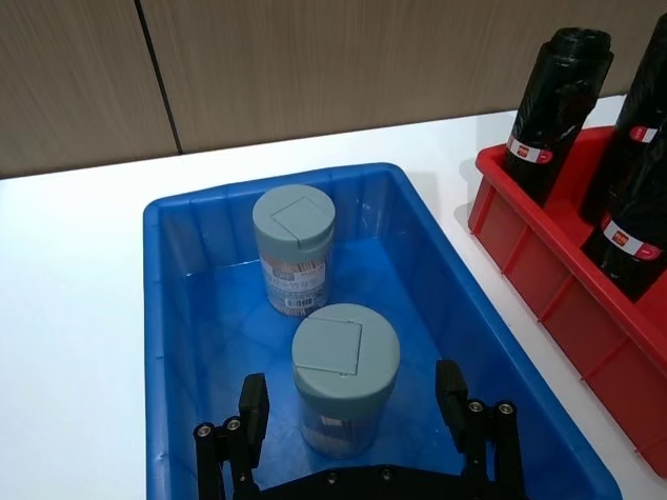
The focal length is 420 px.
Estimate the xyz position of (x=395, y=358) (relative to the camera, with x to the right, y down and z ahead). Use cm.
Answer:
(2.6, 4.7, 17.8)

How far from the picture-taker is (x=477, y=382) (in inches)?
9.06

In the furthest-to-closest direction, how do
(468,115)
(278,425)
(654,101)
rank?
(468,115)
(654,101)
(278,425)

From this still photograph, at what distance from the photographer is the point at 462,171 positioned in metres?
0.420

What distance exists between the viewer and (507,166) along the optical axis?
29.6 cm

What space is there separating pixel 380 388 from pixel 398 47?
0.353 metres

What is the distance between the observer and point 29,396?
246 mm

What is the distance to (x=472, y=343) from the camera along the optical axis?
227 millimetres

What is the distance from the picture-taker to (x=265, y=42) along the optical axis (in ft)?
1.193

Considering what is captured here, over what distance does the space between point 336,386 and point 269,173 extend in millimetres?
272

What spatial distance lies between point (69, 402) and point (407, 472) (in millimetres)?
214

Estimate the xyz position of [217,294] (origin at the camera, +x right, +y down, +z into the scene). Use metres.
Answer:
(-0.082, 0.031, 0.293)

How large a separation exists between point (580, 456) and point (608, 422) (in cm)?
10.9

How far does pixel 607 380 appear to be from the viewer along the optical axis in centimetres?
24.8

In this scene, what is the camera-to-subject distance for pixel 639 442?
0.776 feet

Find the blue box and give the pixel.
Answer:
(271, 183)

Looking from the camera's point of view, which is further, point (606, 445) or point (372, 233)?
point (372, 233)

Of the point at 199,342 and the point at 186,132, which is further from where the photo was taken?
the point at 186,132
